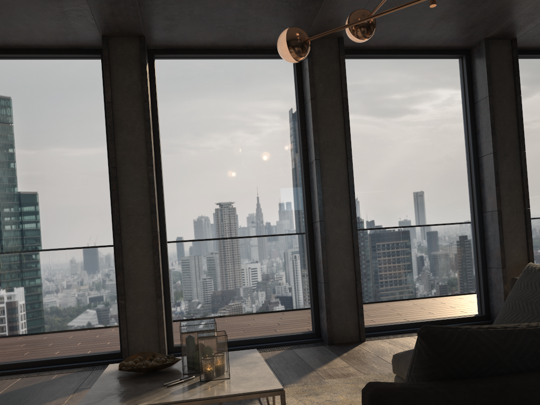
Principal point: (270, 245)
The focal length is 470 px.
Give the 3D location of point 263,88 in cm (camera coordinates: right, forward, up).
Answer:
(-6, 476, 160)

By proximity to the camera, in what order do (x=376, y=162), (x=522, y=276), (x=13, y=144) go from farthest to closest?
(x=376, y=162), (x=13, y=144), (x=522, y=276)

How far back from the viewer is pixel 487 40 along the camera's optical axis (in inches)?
191

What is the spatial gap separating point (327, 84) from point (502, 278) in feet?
8.79

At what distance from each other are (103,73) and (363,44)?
262 cm

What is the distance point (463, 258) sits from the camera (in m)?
5.08

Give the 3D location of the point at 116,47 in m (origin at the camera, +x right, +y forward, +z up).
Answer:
(-1.41, 4.28, 1.81)

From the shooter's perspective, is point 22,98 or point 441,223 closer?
point 22,98

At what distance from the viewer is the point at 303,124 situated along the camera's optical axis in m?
4.78

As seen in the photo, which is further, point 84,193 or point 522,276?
point 84,193

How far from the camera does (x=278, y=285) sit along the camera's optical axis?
4736mm

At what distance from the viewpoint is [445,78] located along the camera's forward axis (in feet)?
16.7

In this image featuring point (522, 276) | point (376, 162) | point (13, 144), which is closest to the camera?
point (522, 276)

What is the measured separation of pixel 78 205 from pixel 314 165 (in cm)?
230

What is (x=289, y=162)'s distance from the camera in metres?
4.79

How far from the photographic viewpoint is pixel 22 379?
3974mm

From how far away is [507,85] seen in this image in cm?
492

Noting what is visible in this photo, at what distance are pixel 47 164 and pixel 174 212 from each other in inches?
49.7

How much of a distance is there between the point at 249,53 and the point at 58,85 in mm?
1872

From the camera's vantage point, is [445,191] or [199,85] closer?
[199,85]

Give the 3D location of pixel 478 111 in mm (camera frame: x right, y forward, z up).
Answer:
(2250, 5036, 1451)

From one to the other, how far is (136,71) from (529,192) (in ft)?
14.3

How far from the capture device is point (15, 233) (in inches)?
171
